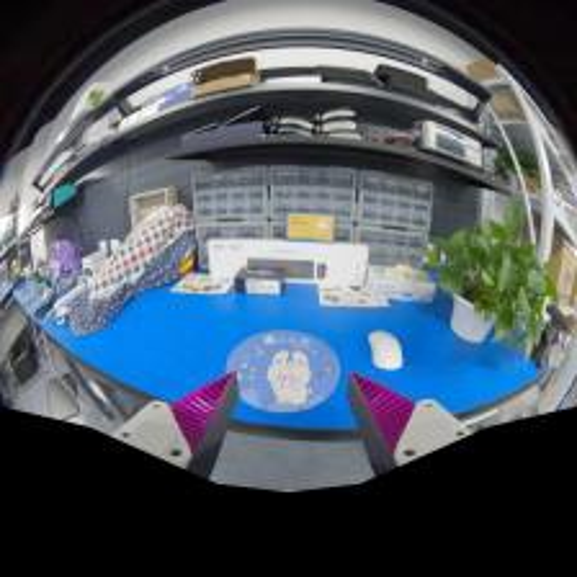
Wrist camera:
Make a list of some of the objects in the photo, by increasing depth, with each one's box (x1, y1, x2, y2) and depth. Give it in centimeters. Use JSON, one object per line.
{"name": "round blue mouse pad", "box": [227, 330, 340, 412], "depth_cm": 39.2}
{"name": "white computer mouse", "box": [368, 332, 402, 371], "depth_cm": 39.6}
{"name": "small black box", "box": [234, 268, 283, 296], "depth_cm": 65.6}
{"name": "clear plastic drawer cabinet", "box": [358, 170, 433, 232], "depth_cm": 65.6}
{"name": "paper card", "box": [286, 214, 335, 242], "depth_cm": 66.1}
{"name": "paper card", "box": [319, 283, 389, 307], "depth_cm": 67.0}
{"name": "clear plastic drawer cabinet", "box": [270, 165, 355, 222], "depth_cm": 68.1}
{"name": "checkered cloth", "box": [70, 206, 196, 335], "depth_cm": 69.2}
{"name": "white electronic device", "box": [209, 240, 368, 286], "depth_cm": 69.6}
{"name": "clear plastic drawer cabinet", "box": [191, 167, 268, 222], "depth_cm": 72.2}
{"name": "paper card", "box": [170, 273, 234, 294], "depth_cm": 75.6}

